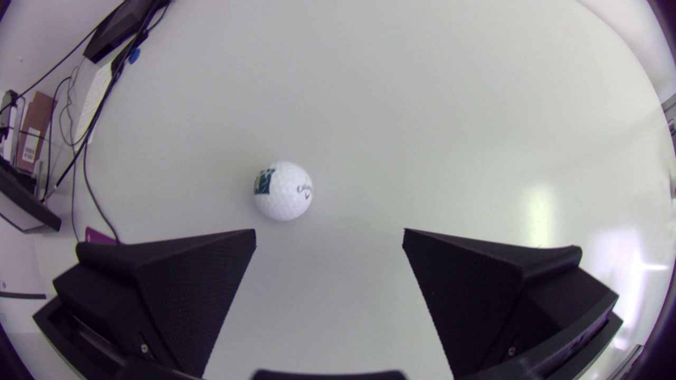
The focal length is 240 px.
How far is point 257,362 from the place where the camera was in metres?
0.168

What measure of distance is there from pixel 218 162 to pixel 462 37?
0.961 feet

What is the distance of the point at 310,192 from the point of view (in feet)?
0.555

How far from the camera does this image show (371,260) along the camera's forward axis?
17.6 centimetres

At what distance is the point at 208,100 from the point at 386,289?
25.4cm

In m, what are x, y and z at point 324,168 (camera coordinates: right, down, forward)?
(-0.003, -0.004, 0.197)

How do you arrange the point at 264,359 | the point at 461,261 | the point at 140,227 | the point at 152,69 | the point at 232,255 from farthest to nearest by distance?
the point at 152,69 → the point at 140,227 → the point at 264,359 → the point at 232,255 → the point at 461,261

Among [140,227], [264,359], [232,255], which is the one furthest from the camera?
[140,227]

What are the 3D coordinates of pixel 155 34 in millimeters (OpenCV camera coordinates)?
(-316, -255, 297)

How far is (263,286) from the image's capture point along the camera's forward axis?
183 mm

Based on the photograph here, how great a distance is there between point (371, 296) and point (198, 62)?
0.321 m

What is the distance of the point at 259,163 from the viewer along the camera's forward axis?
0.677 ft

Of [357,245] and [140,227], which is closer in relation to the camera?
[357,245]

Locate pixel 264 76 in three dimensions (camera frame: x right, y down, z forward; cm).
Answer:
(-6.4, -9.9, 22.7)

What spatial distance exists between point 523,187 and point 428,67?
147 mm

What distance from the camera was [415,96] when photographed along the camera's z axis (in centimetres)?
19.9

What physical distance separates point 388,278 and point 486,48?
260 mm

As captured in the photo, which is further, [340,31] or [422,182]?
[340,31]

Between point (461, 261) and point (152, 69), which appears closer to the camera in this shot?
point (461, 261)

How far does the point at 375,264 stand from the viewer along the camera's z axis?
6.87 inches

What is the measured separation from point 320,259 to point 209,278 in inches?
4.84

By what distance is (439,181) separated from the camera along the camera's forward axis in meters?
0.181

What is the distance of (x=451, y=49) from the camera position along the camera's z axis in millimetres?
205
